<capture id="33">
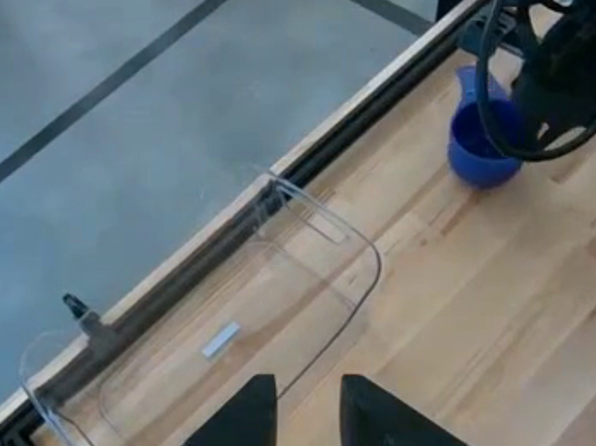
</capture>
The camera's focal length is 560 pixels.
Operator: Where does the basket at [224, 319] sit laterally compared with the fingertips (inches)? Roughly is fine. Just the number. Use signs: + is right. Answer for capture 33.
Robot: -2
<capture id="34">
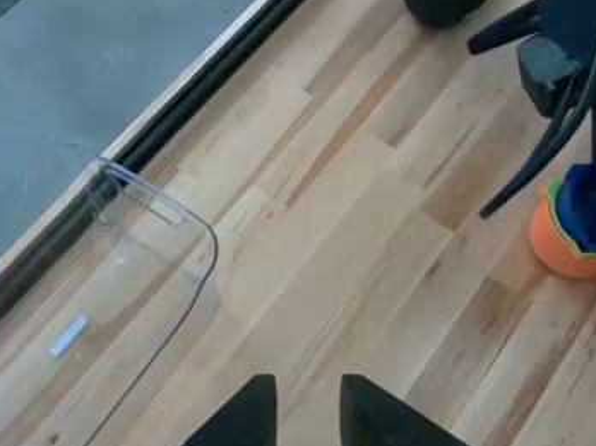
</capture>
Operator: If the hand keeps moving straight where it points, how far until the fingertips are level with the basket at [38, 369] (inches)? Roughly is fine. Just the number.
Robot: 13
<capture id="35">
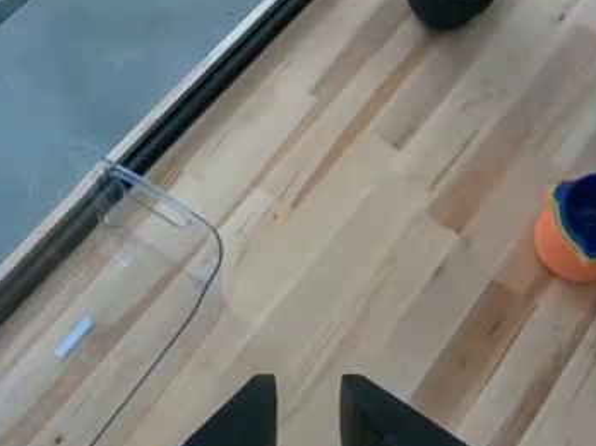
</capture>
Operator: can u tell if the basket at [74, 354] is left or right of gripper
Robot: left
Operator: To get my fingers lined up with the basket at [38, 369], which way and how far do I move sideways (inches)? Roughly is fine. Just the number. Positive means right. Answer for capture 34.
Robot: -8
